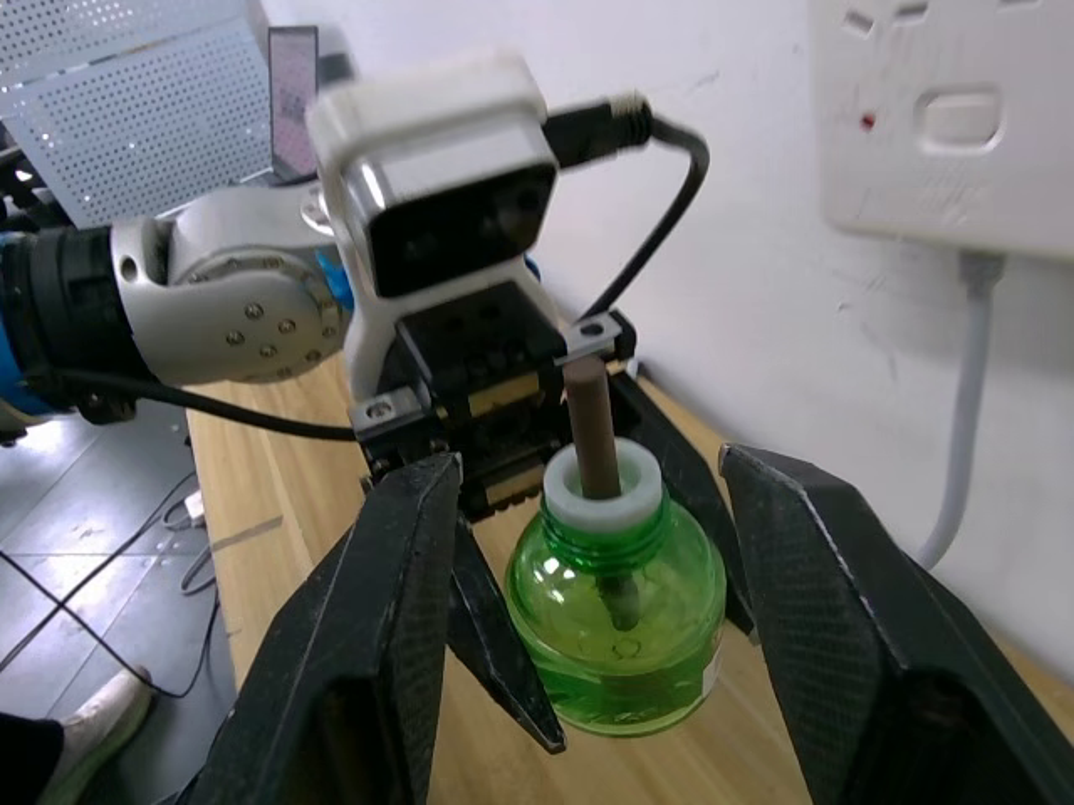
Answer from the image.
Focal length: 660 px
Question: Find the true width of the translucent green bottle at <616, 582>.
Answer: Around 3.7 centimeters.

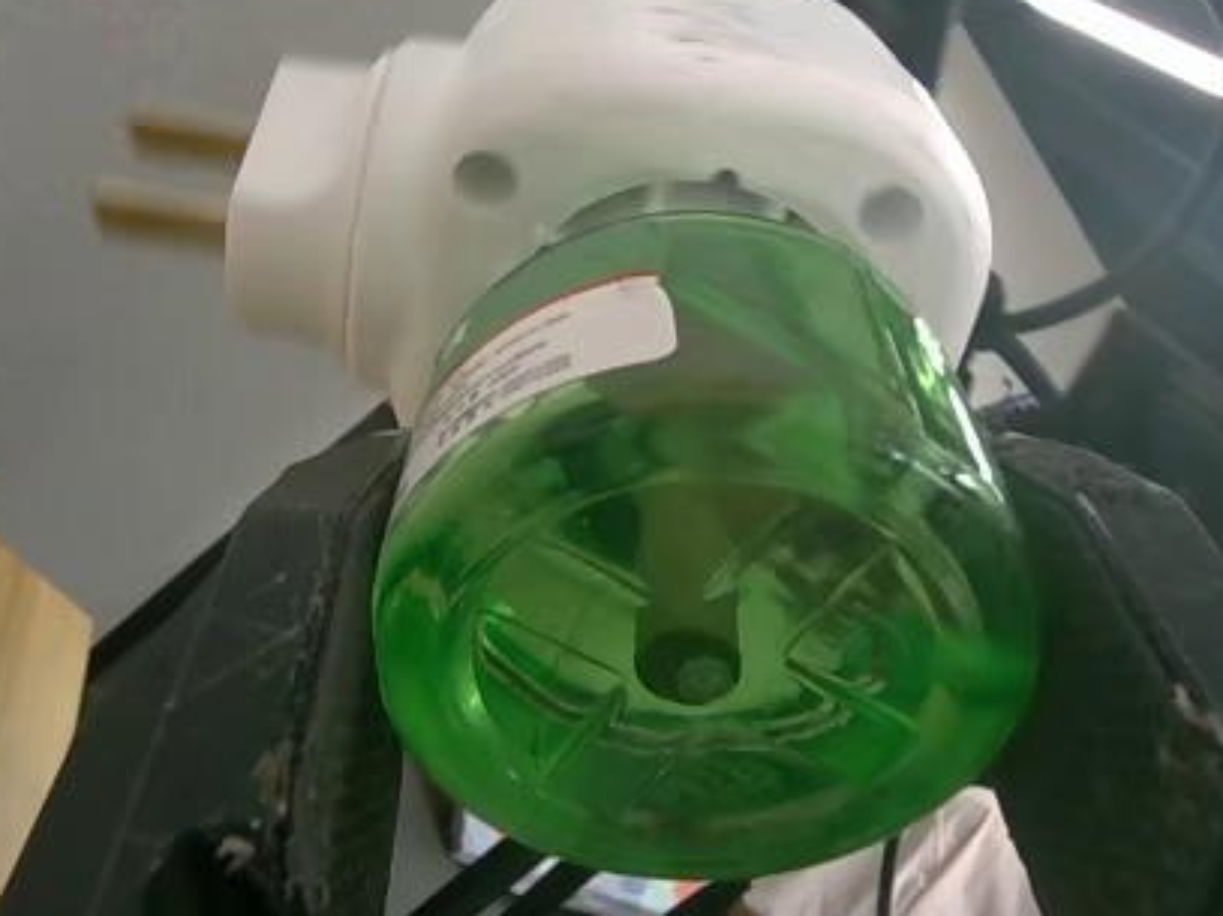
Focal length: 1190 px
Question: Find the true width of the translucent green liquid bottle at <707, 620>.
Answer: Around 4.0 centimeters.

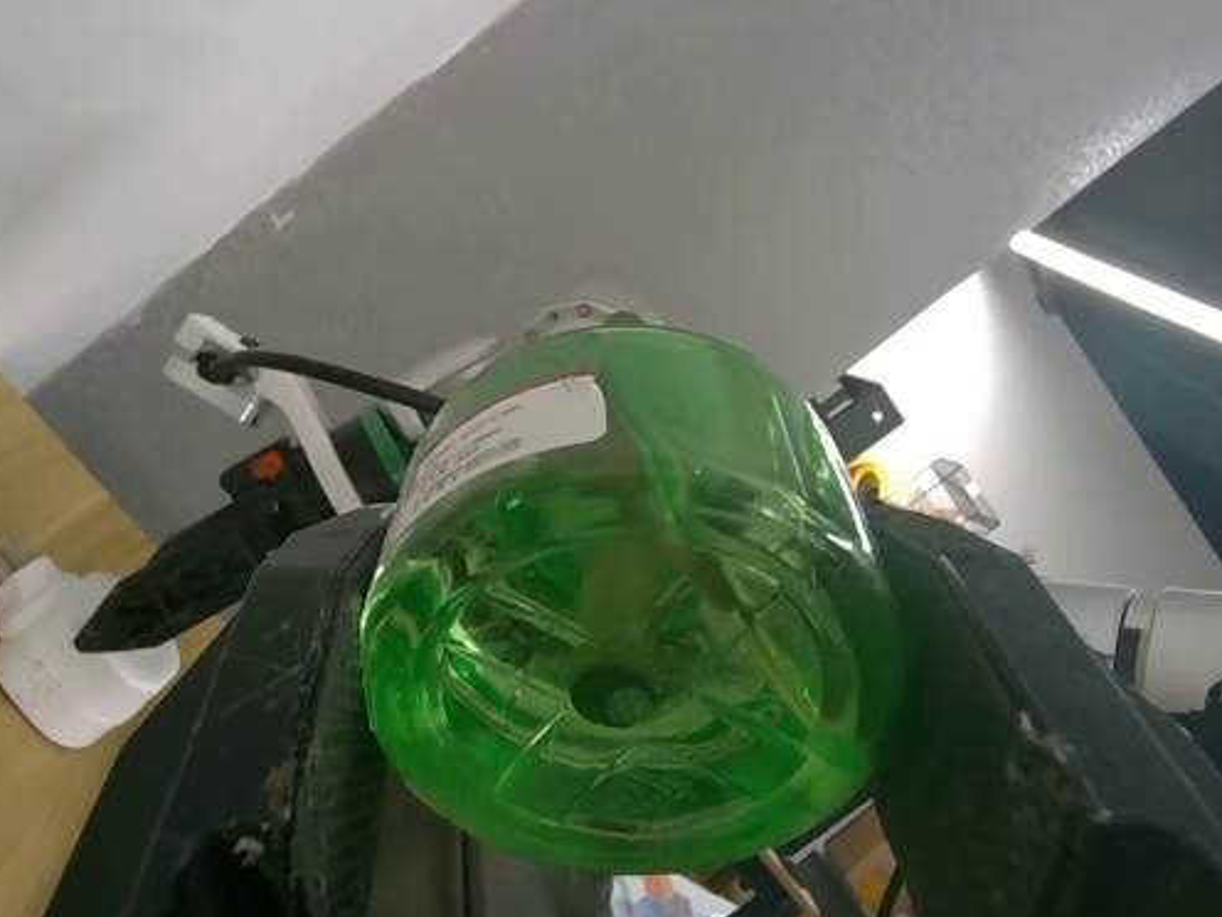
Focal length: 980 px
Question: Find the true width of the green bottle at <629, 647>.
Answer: Around 3.9 centimeters.

